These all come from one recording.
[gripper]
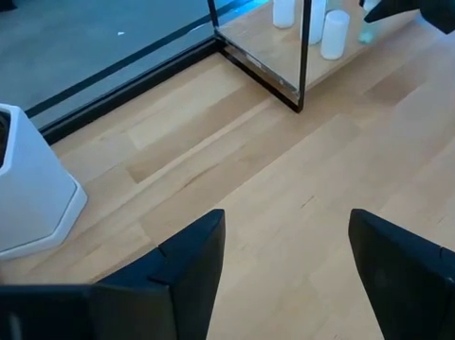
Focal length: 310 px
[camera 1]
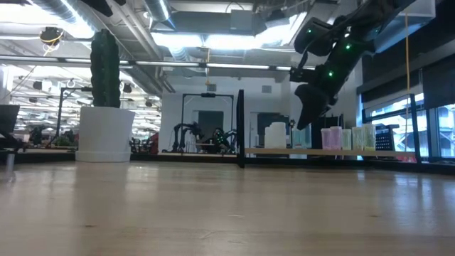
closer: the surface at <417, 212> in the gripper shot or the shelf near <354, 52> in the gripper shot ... The surface at <417, 212> in the gripper shot.
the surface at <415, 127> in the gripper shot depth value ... 418 millimetres.
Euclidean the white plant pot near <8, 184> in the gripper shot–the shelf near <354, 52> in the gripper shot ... 463 millimetres.
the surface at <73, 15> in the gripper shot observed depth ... 2263 millimetres.
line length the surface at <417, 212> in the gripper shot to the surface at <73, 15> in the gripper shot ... 2582 millimetres.
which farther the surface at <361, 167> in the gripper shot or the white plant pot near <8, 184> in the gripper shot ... The surface at <361, 167> in the gripper shot.
